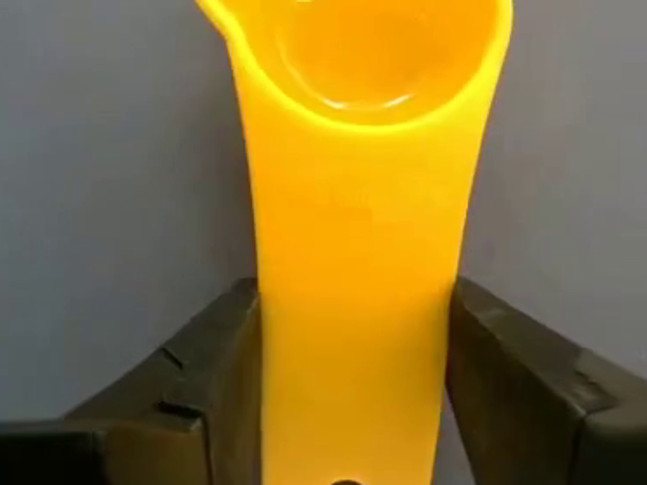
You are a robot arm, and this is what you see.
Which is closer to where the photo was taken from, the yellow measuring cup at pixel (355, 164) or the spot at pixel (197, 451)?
the spot at pixel (197, 451)
